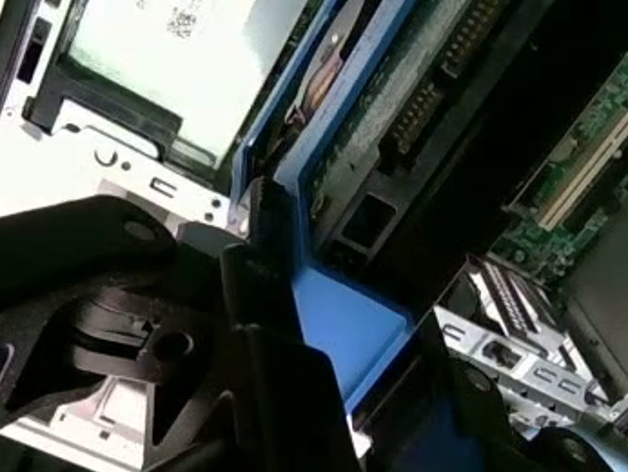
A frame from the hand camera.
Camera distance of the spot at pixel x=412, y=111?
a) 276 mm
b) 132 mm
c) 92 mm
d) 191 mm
b
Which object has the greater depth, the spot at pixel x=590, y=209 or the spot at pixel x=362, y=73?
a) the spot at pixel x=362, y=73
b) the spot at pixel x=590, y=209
b
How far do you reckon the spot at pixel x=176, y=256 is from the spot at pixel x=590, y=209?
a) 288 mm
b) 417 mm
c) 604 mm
b
